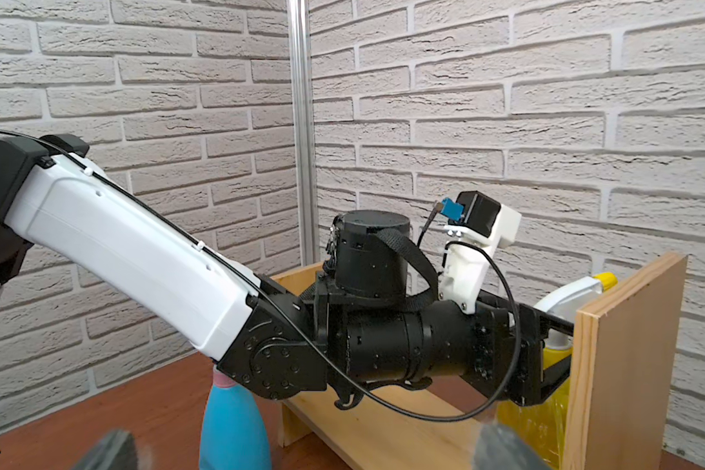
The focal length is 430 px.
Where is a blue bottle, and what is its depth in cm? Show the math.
Position in the image: (235, 450)
Opposite edges: (200, 441), (268, 441)
Size in the image = 268 − 200 = 68 px
Physical size ≈ 7.7 cm
Depth = focal length × physical size ÷ size in the image = 430 × 7.7 ÷ 68 = 48.7 cm
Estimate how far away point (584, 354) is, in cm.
24.9
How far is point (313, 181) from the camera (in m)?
1.065
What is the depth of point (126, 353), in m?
0.828
